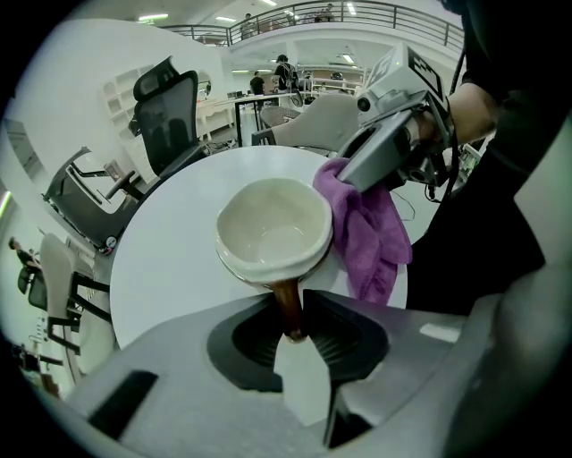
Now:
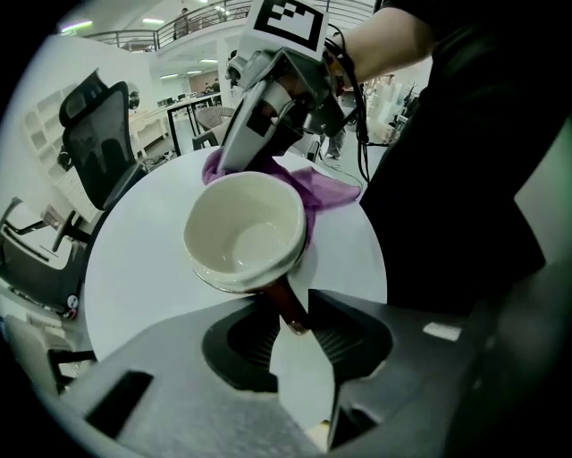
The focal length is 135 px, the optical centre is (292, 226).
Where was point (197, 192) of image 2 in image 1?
[241, 185]
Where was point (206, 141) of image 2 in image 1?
[264, 138]
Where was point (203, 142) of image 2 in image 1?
[262, 139]
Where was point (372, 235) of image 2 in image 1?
[401, 278]
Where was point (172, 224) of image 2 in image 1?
[210, 209]
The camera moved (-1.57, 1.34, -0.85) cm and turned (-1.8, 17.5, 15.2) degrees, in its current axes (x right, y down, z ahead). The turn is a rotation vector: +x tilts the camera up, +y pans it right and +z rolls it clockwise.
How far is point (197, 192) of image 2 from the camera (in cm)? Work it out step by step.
Match in image 1: (241, 185)
Lens distortion: too large to triangulate
Estimated depth ≈ 19.9 cm
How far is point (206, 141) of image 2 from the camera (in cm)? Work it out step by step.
Match in image 1: (264, 138)
Lens distortion: too large to triangulate
Estimated depth ≈ 49.1 cm
